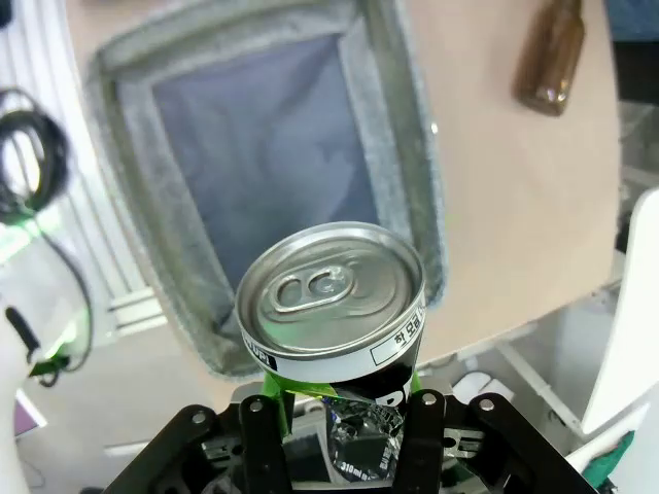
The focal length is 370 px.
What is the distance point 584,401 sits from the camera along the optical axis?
1557 mm

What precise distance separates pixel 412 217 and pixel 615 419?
1.213 meters

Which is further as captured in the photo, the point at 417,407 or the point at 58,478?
the point at 58,478

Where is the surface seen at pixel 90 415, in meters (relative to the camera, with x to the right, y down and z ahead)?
(-1.023, 0.688, 1.265)

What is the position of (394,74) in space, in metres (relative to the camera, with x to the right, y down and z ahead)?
(0.050, -0.138, 0.263)

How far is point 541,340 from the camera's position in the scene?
1614 mm

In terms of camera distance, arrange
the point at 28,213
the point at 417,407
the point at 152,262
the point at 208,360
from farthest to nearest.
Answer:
the point at 28,213 → the point at 208,360 → the point at 152,262 → the point at 417,407

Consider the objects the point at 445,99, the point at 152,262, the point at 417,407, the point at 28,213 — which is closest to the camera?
the point at 417,407

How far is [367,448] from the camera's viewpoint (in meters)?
0.105

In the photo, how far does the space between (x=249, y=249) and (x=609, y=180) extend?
1.512 ft

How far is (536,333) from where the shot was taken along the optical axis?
1591 millimetres

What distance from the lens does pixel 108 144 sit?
0.215 m

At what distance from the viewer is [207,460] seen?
92 millimetres

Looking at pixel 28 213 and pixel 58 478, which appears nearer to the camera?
pixel 28 213

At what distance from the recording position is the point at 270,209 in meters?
0.322

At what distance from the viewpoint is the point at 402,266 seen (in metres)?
0.112

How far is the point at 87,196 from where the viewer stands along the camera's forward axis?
0.401 m

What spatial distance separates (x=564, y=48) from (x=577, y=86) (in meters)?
0.087

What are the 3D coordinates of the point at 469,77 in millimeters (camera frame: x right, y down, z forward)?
(135, -172, 320)

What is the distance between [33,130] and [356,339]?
48.8 centimetres

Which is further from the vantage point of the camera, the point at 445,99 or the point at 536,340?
the point at 536,340

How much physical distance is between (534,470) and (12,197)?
0.562 meters

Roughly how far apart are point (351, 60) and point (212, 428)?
29.1 cm
